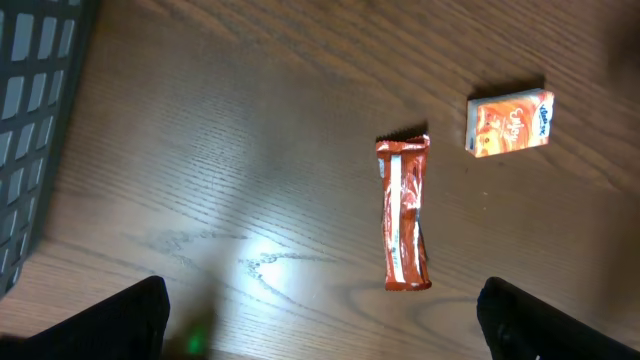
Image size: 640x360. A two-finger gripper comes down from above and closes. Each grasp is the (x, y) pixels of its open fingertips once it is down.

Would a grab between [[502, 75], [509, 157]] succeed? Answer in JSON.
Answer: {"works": true}

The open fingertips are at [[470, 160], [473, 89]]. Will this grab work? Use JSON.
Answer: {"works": true}

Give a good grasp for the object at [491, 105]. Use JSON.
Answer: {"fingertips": [[499, 154], [500, 82]]}

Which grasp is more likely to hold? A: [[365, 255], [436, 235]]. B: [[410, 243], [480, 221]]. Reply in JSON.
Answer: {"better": "A", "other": "finger_hits_object"}

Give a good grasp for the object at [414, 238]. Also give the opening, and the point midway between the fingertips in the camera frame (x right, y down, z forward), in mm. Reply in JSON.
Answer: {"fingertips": [[372, 221], [425, 212]], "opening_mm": 60, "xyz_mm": [83, 39, 351]}

